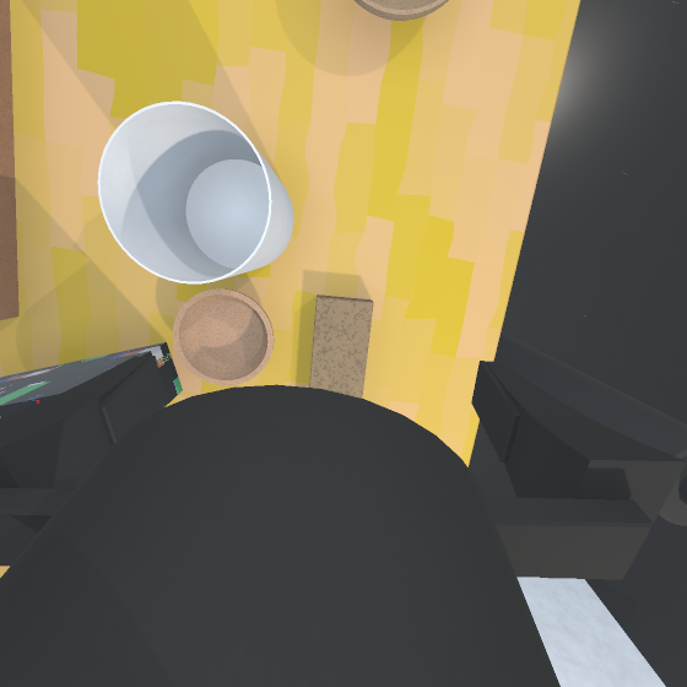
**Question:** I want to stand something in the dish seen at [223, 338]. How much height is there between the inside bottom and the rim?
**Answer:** 0.8 inches

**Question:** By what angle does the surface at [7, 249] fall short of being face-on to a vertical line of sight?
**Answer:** 90°

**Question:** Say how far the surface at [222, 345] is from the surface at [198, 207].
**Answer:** 4.4 inches

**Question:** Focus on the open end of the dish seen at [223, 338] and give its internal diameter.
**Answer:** 2.8 inches

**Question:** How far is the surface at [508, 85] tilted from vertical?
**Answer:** 90°

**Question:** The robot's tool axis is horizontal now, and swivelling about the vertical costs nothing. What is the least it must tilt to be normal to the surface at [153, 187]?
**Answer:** 0°

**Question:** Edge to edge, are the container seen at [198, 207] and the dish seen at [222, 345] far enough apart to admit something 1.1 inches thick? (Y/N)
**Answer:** N

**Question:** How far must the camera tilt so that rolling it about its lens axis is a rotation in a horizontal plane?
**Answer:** 14°

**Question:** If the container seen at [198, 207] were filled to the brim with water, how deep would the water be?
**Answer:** 4.2 inches

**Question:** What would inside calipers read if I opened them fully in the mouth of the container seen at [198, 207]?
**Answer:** 3.3 inches

